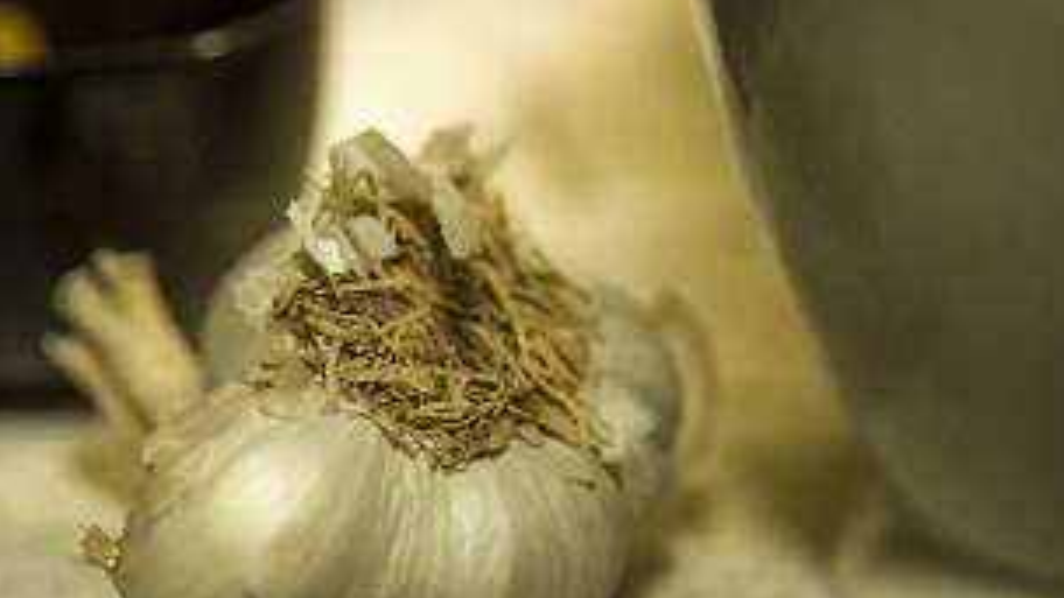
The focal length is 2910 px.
(1) Camera distance of the garlic bulb near <390, 438>? (Unit: cm) Leave out the unit.
Solution: 25
(2) The garlic stem near <124, 344> is how far from the camera? (Unit: cm) Leave out the unit.
Solution: 29
(3) Can you tell how far the surface at <526, 575> is from the camera? (Unit: cm) Leave out the unit.
Solution: 25
(4) Let me know whether the surface at <845, 92> is farther from the camera than 10 cm.
Solution: yes
(5) the surface at <981, 417> further than 50 cm from cam
Solution: no
(6) What is the distance between the camera and the surface at <1013, 180>? (Unit: cm) Leave out the unit.
Solution: 24
(7) Can you measure the garlic stem near <124, 344> to the garlic bulb near <390, 438>? (Unit: cm) Leave out the unit.
Solution: 5
